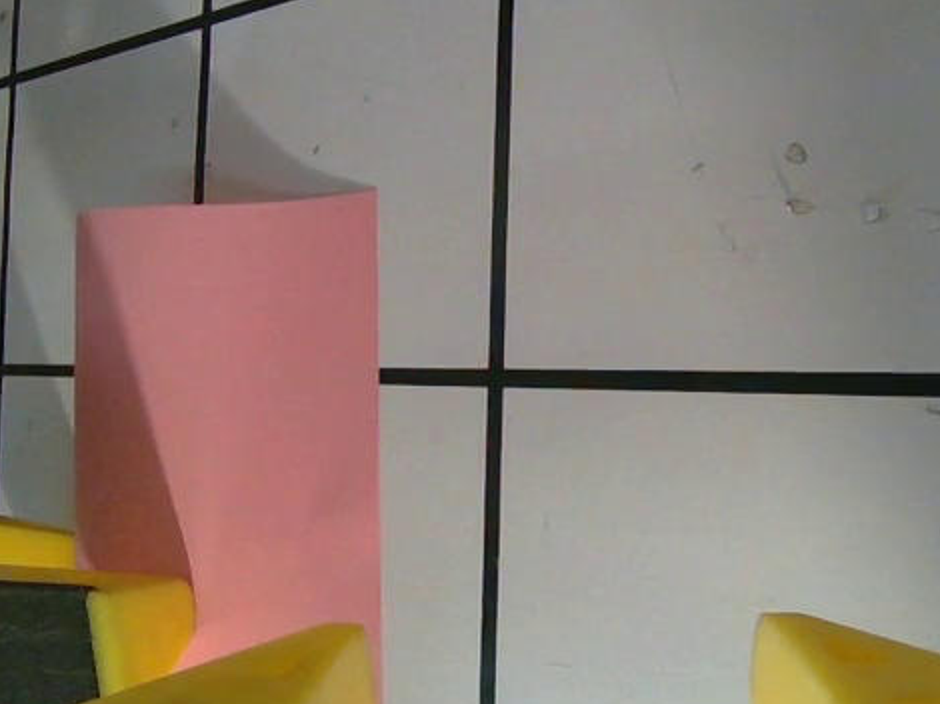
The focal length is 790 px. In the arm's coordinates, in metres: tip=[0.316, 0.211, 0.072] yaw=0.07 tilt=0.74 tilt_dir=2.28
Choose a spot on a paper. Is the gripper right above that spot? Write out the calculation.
Paper: pixel (231, 421)
Going straight down, the gripper lands at: (715, 584)
Gap right in the picture ≈ -0.130 m
Gap up in the picture ≈ 0.035 m
Picture right, in the arm's axes = (cos(yaw), sin(yaw)) = (cos(0.07), sin(0.07)) = (0.998, 0.070)
Picture up, in the arm's axes = (-sin(yaw), cos(yaw)) = (-0.070, 0.998)
Move = gap right × picture right + gap up × picture up = -0.130 × (0.998, 0.070) + 0.035 × (-0.070, 0.998) = (-0.132, 0.026) m
Target = tip + move = (0.316, 0.211) + (-0.132, 0.026) = (0.184, 0.237) m
Distance to move = √((-0.132)² + 0.026²) = 0.135 m
Lined up (within 0.02 m)? 0.135 ≥ 0.02, so no
